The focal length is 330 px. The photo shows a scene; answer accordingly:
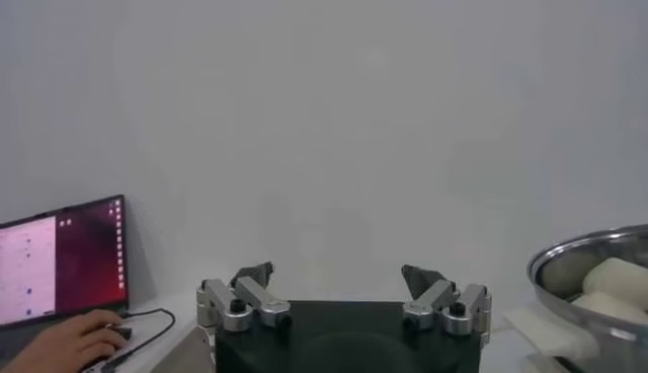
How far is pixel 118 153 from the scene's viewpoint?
0.765 meters

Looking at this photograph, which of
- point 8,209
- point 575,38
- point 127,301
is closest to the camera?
point 575,38

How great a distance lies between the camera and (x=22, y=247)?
766 millimetres

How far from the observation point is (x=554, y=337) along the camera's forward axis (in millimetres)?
301

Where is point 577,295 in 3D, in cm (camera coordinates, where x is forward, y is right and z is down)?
(43.0, 32.9, 14.0)

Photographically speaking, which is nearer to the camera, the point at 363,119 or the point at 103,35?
the point at 363,119

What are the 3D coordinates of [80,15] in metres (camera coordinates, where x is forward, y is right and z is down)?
(0.766, -0.569, -0.399)

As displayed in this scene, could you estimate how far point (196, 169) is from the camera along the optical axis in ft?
2.419

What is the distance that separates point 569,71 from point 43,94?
1.143 m

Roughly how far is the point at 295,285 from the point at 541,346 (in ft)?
1.616

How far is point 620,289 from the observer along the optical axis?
1.298 ft

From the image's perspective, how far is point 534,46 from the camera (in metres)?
0.619

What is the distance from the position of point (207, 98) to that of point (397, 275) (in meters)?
0.554

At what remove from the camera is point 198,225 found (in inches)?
29.10

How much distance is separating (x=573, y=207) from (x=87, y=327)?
0.828 meters

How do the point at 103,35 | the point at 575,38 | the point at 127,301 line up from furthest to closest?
1. the point at 103,35
2. the point at 127,301
3. the point at 575,38

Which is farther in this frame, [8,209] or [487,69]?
[8,209]

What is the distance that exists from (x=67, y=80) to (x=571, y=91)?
3.548 ft

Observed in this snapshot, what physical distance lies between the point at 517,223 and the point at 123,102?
88.6cm

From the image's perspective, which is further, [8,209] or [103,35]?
[8,209]

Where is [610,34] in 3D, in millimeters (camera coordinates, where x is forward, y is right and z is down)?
(591, 509, -273)

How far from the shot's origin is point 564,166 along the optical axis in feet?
2.028

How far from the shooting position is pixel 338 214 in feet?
2.272
